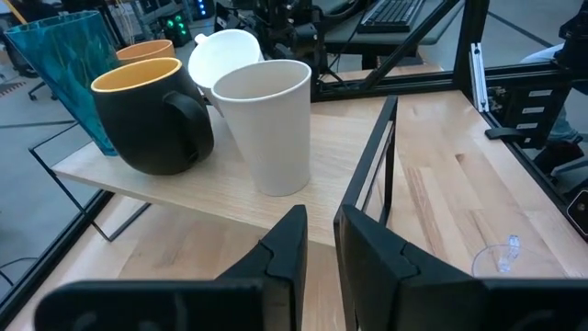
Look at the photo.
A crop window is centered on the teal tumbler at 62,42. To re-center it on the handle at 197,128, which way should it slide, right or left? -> right
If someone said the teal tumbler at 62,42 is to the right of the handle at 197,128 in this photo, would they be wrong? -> yes
